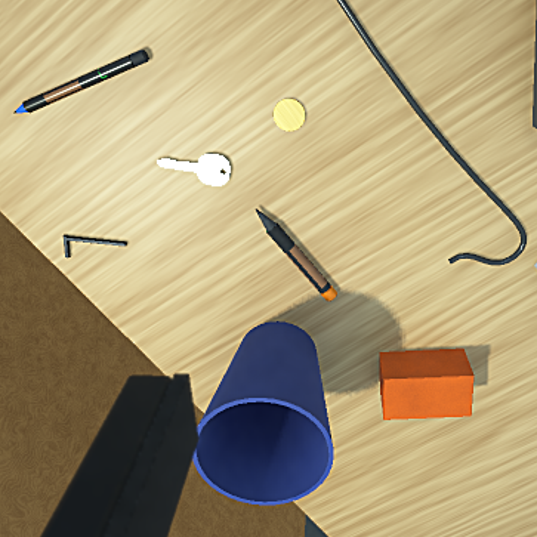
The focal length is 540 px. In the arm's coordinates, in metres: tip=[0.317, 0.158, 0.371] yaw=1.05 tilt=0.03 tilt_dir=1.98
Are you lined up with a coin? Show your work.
Coin: at (289, 114)
Going straight down, the gripper lands at: (349, 103)
Error right in the image ≈ -0.040 m
Error up in the image ≈ -0.007 m
Image right, in the arm's axes = (cos(yaw), sin(yaw)) = (cos(1.05), sin(1.05)) = (0.498, 0.867)
Image up, in the arm's axes = (-sin(yaw), cos(yaw)) = (-0.867, 0.498)
Move = error right · image right + error up · image up = -0.040 · (0.498, 0.867) + (-0.007) · (-0.867, 0.498) = (-0.014, -0.038) m
New position = tip + move = (0.317, 0.158) + (-0.014, -0.038) = (0.303, 0.120) m
Distance to move = √((-0.014)² + (-0.038)²) = 0.040 m
Lined up (within 0.02 m)? 0.040 ≥ 0.02, so no
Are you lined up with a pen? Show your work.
Pen: at (298, 258)
Going straight down, the gripper lands at: (349, 103)
Error right in the image ≈ -0.037 m
Error up in the image ≈ -0.106 m
Image right, in the arm's axes = (cos(yaw), sin(yaw)) = (cos(1.05), sin(1.05)) = (0.498, 0.867)
Image up, in the arm's axes = (-sin(yaw), cos(yaw)) = (-0.867, 0.498)
Move = error right · image right + error up · image up = -0.037 · (0.498, 0.867) + (-0.106) · (-0.867, 0.498) = (0.073, -0.085) m
New position = tip + move = (0.317, 0.158) + (0.073, -0.085) = (0.390, 0.073) m
Distance to move = √(0.073² + (-0.085)²) = 0.112 m
Lined up (within 0.02 m)? 0.112 ≥ 0.02, so no
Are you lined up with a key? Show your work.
Key: at (203, 167)
Going straight down, the gripper lands at: (349, 103)
Error right in the image ≈ -0.099 m
Error up in the image ≈ -0.042 m
Image right, in the arm's axes = (cos(yaw), sin(yaw)) = (cos(1.05), sin(1.05)) = (0.498, 0.867)
Image up, in the arm's axes = (-sin(yaw), cos(yaw)) = (-0.867, 0.498)
Move = error right · image right + error up · image up = -0.099 · (0.498, 0.867) + (-0.042) · (-0.867, 0.498) = (-0.013, -0.107) m
New position = tip + move = (0.317, 0.158) + (-0.013, -0.107) = (0.304, 0.051) m
Distance to move = √((-0.013)² + (-0.107)²) = 0.108 m
Lined up (within 0.02 m)? 0.108 ≥ 0.02, so no
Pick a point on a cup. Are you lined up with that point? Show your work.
Cup: at (268, 434)
Going straight down, the gripper lands at: (349, 103)
Error right in the image ≈ -0.059 m
Error up in the image ≈ -0.231 m
Image right, in the arm's axes = (cos(yaw), sin(yaw)) = (cos(1.05), sin(1.05)) = (0.498, 0.867)
Image up, in the arm's axes = (-sin(yaw), cos(yaw)) = (-0.867, 0.498)
Move = error right · image right + error up · image up = -0.059 · (0.498, 0.867) + (-0.231) · (-0.867, 0.498) = (0.171, -0.166) m
New position = tip + move = (0.317, 0.158) + (0.171, -0.166) = (0.488, -0.008) m
Distance to move = √(0.171² + (-0.166)²) = 0.238 m
Lined up (within 0.02 m)? 0.238 ≥ 0.02, so no
